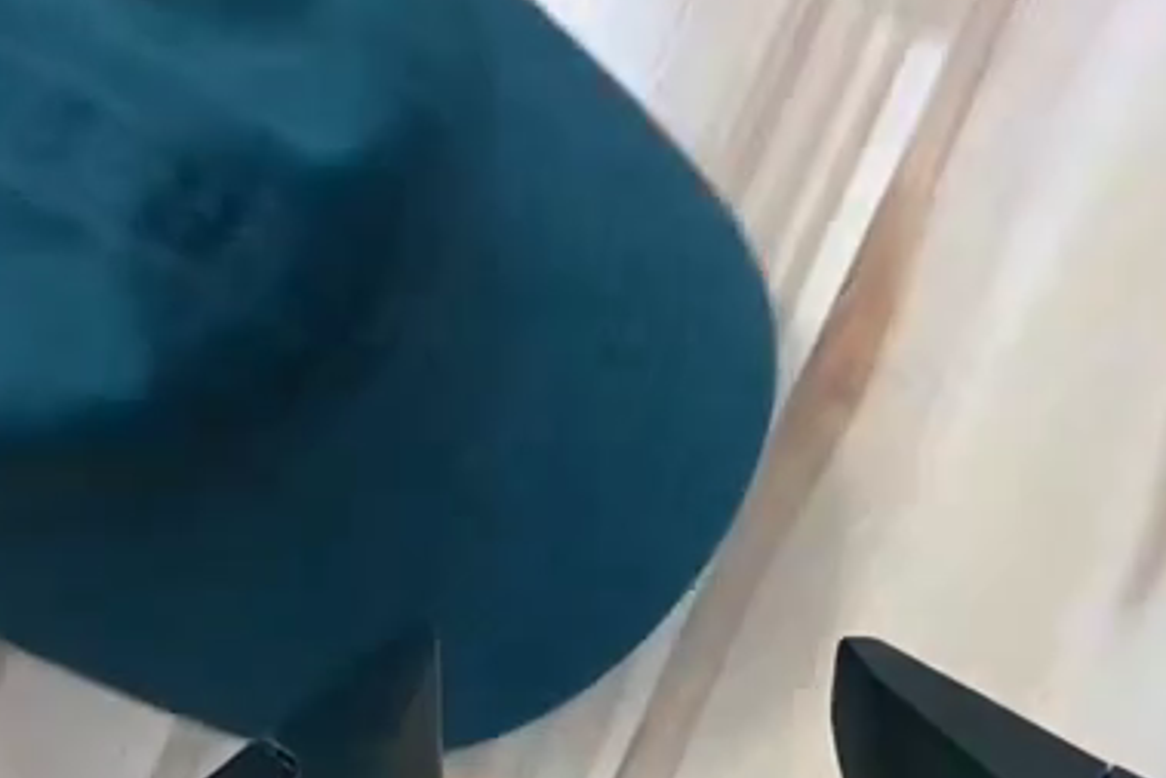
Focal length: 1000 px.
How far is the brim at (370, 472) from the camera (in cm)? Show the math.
Physical size ≈ 16.0 cm
Endpoints: (154, 703), (676, 147)
Size in pixels = √((676 - 154)² + (703 - 147)²) = 763 px
Depth = focal length × physical size / size in pixels = 1000 × 16.0 / 763 = 21.0 cm
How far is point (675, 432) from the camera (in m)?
0.22
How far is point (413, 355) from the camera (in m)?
0.19
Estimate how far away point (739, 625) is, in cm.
24.2
